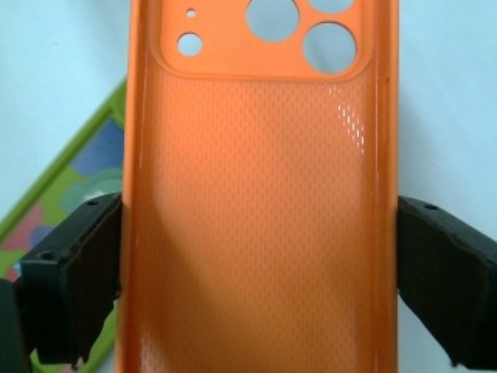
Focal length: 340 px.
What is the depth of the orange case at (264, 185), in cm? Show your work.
Actual size ≈ 6.7 cm
Edges: (124, 184), (394, 186)
Size in pixels = √((394 - 124)² + (186 - 184)²) = 270 px
Distance = focal length × actual size / size in pixels = 340 × 6.7 / 270 = 8.4 cm
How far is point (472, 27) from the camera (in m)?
0.179
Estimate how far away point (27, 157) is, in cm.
16.7
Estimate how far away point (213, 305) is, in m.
0.087
